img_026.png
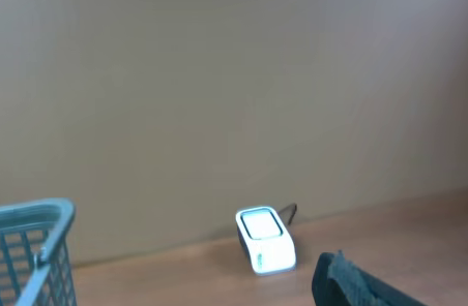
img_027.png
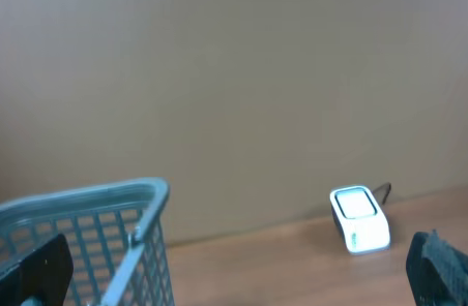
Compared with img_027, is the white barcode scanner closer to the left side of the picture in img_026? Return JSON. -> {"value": "yes"}
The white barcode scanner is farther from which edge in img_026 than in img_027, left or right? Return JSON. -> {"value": "right"}
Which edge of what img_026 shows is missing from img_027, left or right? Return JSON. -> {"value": "right"}
